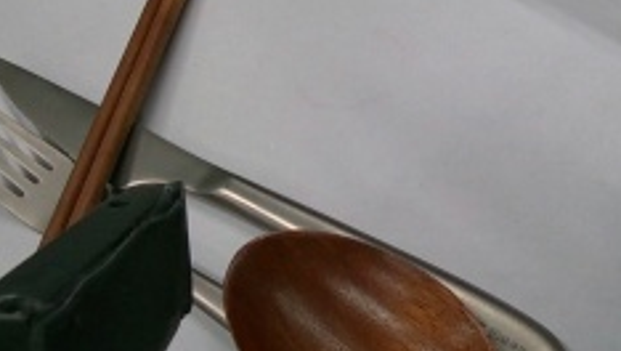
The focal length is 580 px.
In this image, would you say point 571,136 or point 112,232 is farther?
point 571,136

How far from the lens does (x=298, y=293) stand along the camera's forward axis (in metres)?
0.13

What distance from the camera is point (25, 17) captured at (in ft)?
0.88

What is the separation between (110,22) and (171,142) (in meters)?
0.09

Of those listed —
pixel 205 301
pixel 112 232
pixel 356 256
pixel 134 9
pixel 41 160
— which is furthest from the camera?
pixel 134 9

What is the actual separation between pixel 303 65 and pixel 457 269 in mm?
96

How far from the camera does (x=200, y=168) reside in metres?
0.18

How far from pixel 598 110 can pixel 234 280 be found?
0.377ft

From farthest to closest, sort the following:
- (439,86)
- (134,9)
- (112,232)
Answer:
(134,9), (439,86), (112,232)

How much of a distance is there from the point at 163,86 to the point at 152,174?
4.6 cm

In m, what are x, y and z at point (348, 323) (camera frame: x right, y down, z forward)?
(0.009, 0.032, 0.125)

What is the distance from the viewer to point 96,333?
68mm

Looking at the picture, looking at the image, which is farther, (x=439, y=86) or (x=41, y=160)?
(x=41, y=160)

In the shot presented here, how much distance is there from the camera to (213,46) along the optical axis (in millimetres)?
225

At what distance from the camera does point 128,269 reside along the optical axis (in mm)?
73

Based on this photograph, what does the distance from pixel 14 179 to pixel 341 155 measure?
0.360 ft

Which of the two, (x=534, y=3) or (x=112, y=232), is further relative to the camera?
(x=534, y=3)

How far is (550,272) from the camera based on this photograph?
0.14 metres

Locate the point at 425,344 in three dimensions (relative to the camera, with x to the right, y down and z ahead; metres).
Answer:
(0.024, 0.035, 0.120)

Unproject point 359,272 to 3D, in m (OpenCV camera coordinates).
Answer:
(0.011, 0.022, 0.130)

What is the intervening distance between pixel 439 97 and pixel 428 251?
2.19 inches

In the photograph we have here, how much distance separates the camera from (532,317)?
131 millimetres

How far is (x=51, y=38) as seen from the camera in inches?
9.98
